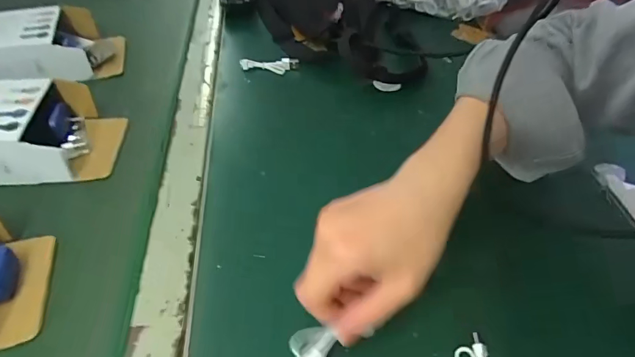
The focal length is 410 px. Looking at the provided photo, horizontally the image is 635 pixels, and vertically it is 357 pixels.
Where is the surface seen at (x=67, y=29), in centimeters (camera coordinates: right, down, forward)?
(-33.4, -19.9, 55.3)

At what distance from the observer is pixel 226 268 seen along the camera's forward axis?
34.0 centimetres

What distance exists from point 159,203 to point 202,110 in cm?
14.1

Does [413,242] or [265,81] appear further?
[265,81]

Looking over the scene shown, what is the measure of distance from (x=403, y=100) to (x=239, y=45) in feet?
0.803

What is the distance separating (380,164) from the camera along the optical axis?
0.447 meters

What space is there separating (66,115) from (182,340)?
0.303 meters

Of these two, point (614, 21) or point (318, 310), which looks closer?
point (318, 310)

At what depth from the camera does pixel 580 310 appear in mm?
339

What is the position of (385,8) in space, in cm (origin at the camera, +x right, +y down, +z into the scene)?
(10.5, -26.1, 63.7)

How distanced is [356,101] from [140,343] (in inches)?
13.56

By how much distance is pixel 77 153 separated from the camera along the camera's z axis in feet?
1.397

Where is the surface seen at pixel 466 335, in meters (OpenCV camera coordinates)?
(0.130, 0.137, 0.361)

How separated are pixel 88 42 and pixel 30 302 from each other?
38.2 centimetres

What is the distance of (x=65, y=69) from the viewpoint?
0.495 meters

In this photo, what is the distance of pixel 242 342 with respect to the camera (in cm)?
30.4

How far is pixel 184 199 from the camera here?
38.6 centimetres

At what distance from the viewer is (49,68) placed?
0.489 meters

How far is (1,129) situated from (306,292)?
0.322 metres

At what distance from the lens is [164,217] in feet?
1.214

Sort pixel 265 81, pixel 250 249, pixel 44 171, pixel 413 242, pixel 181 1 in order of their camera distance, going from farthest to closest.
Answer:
1. pixel 181 1
2. pixel 265 81
3. pixel 44 171
4. pixel 250 249
5. pixel 413 242

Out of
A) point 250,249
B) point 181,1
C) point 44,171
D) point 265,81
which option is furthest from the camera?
point 181,1

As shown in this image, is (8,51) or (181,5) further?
(181,5)
